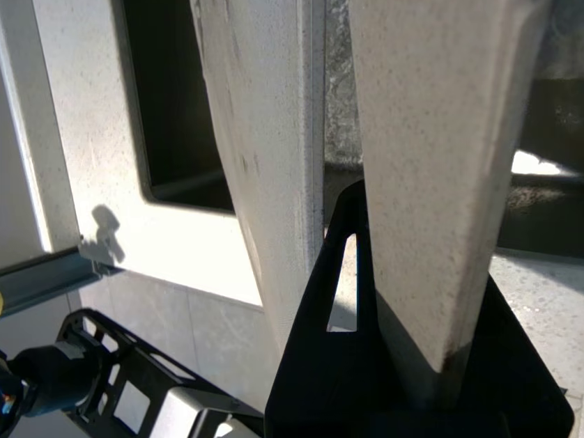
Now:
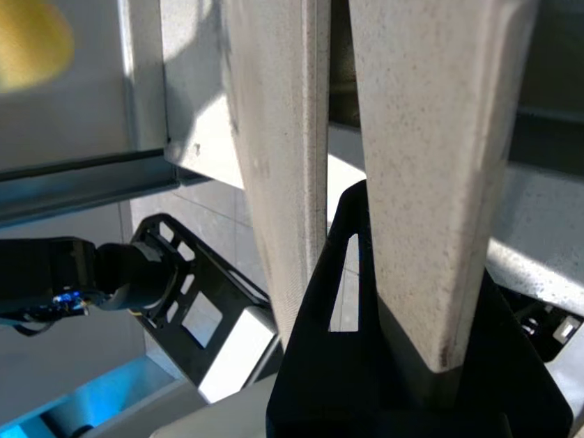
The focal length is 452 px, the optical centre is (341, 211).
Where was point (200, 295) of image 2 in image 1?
[127, 384]
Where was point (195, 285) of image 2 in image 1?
[122, 375]
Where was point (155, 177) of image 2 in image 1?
[72, 275]
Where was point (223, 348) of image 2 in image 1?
[153, 433]
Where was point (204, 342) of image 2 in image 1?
[136, 429]
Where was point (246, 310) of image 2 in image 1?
[170, 392]
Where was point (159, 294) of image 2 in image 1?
[86, 390]
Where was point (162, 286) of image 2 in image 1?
[87, 382]
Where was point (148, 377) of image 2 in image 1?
out of view
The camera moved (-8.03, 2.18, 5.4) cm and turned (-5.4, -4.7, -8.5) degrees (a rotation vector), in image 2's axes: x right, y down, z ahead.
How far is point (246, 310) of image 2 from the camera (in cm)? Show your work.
Match in image 1: (170, 392)
Lens distortion: small
Without the rotation = (170, 392) rotated by (5.4, 4.7, 8.5) degrees = (195, 317)
Parallax in x = 195 - 246 = -51 px
Pixels from centre = 195 - 341 = -146 px
Depth = (focal length · move right - pixels from centre · move ahead) / parallax = (452 · (-8.03) - (-146) · 5.4) / (-51) = (-3629.56 - (-788.4)) / (-51) = -2841.16 / (-51) = 55.7 cm
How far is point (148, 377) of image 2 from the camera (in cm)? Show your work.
Match in image 1: out of view, so can't triangulate
Depth by eye ≈ 280.7 cm
